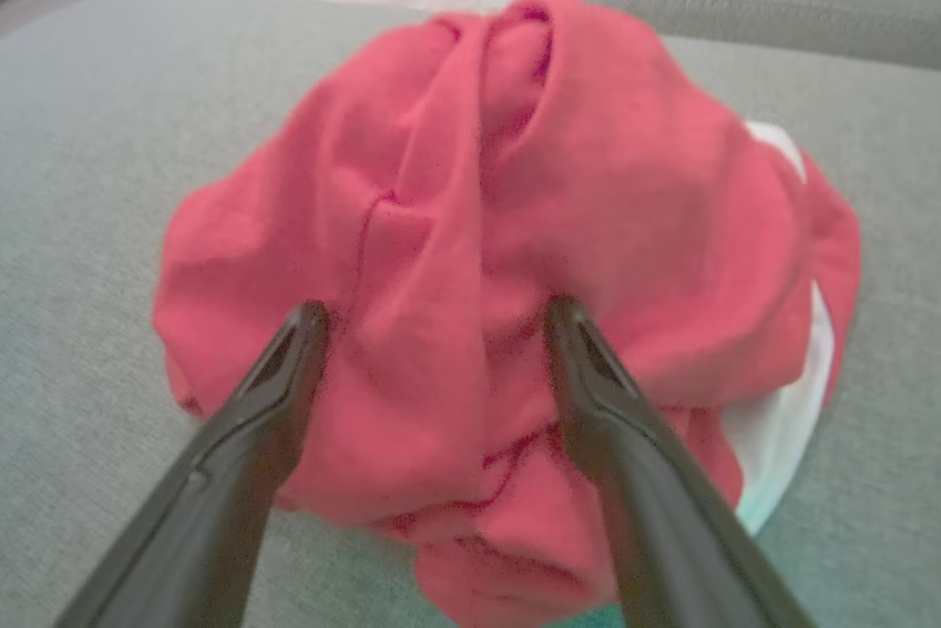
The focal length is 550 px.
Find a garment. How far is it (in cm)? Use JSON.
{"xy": [507, 165], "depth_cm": 9.6}
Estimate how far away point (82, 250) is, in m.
0.235
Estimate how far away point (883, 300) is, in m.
0.164
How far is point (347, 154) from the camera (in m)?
0.101
